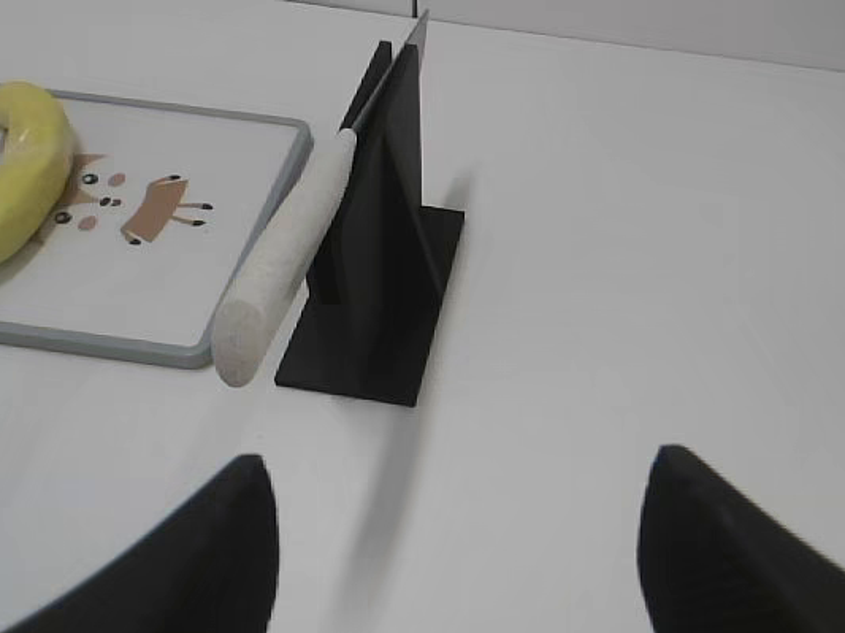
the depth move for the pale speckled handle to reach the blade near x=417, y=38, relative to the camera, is farther
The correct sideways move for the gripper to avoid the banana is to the right.
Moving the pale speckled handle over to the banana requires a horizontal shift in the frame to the left.
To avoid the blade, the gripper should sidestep right.
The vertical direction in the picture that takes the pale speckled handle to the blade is up.
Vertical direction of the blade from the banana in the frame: up
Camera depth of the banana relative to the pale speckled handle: farther.
